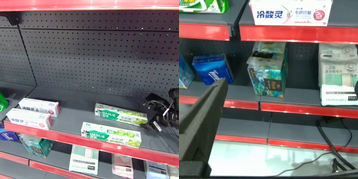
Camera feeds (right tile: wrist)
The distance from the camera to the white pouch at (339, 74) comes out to 724 millimetres.
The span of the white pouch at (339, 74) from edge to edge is 165 millimetres.
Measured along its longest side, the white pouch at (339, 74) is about 239 millimetres.
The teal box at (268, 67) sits 623 millimetres from the camera.
